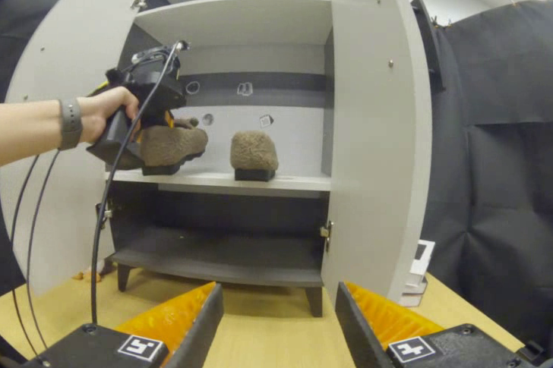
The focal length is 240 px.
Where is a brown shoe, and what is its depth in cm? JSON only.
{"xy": [251, 145], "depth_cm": 35.8}
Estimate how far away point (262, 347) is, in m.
0.337
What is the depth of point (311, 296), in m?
0.431
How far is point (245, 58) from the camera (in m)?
0.616
